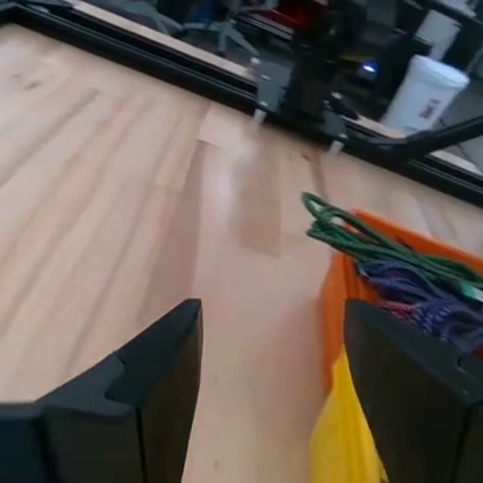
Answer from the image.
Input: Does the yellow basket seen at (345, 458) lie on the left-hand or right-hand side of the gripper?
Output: Right
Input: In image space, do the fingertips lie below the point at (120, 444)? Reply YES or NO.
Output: NO
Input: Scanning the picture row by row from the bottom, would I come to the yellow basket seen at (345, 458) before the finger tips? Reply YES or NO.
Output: YES
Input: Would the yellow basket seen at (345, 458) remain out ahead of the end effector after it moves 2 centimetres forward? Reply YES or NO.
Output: YES
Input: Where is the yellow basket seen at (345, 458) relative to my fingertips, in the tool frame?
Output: Right by 3.3 centimetres, down by 8.5 centimetres, forward by 3.8 centimetres
